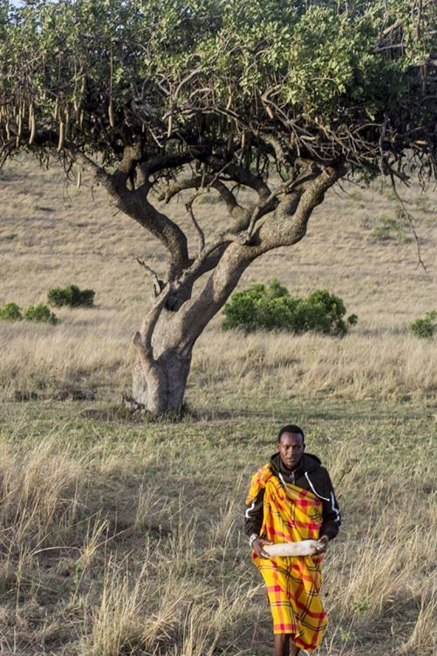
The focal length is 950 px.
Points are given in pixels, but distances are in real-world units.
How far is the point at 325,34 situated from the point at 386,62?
72 centimetres

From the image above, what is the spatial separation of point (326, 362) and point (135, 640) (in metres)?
11.3

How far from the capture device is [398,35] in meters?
10.5

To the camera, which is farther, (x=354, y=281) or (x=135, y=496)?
(x=354, y=281)

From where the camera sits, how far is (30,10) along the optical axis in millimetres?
10614

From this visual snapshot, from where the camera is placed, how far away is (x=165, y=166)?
1203cm

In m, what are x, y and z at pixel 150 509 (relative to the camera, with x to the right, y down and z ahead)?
(-0.54, 1.44, 7.60)

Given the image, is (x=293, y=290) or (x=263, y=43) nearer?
(x=263, y=43)

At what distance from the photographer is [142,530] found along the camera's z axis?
7.07m

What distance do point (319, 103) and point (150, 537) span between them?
494 cm

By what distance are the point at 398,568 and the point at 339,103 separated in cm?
540

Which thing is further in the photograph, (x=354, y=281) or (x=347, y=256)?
(x=347, y=256)

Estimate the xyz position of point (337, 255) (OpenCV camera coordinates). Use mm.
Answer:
(5688, -3469, 45473)

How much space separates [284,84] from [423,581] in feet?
18.3

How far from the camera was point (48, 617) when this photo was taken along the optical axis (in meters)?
5.44

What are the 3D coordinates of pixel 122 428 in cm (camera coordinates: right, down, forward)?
(-113, 119, 1129)

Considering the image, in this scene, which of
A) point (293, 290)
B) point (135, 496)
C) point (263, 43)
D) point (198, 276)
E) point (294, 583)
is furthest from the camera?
point (293, 290)

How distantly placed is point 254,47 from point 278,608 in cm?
655

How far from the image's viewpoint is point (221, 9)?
10.4 meters

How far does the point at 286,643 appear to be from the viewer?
15.1 feet

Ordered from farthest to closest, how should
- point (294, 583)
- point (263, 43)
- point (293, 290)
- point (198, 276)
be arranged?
point (293, 290), point (198, 276), point (263, 43), point (294, 583)

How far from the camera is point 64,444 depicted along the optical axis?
1004 cm

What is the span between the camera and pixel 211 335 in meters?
19.8
